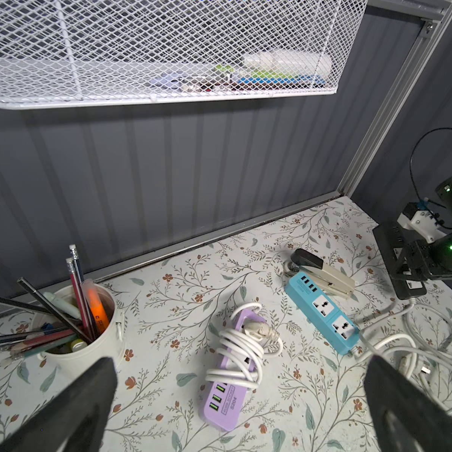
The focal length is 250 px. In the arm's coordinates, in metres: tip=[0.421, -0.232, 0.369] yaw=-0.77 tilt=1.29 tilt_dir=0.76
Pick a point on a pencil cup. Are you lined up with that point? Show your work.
Pencil cup: at (107, 345)
Where the gripper would land if it went straight down: below the picture
Error right in the picture ≈ -0.138 m
Error up in the picture ≈ 0.109 m
Picture right, in the arm's axes = (cos(yaw), sin(yaw)) = (cos(-0.77), sin(-0.77)) = (0.718, -0.696)
Picture up, in the arm's axes = (-sin(yaw), cos(yaw)) = (0.696, 0.718)
Move = error right × picture right + error up × picture up = -0.138 × (0.718, -0.696) + 0.109 × (0.696, 0.718) = (-0.023, 0.174) m
Goal = tip + move = (0.421, -0.232) + (-0.023, 0.174) = (0.398, -0.058) m
Distance to move = √((-0.023)² + 0.174²) = 0.176 m
Lined up (within 0.02 m)? 0.176 ≥ 0.02, so no
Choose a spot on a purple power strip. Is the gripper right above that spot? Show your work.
Purple power strip: at (220, 411)
Where the gripper would land if it went straight down: below the picture
Error right in the picture ≈ 0.019 m
Error up in the picture ≈ 0.053 m
Picture right, in the arm's axes = (cos(yaw), sin(yaw)) = (cos(-0.77), sin(-0.77)) = (0.718, -0.696)
Picture up, in the arm's axes = (-sin(yaw), cos(yaw)) = (0.696, 0.718)
Move = error right × picture right + error up × picture up = 0.019 × (0.718, -0.696) + 0.053 × (0.696, 0.718) = (0.051, 0.025) m
Goal = tip + move = (0.421, -0.232) + (0.051, 0.025) = (0.472, -0.207) m
Distance to move = √(0.051² + 0.025²) = 0.057 m
Lined up (within 0.02 m)? 0.057 ≥ 0.02, so no
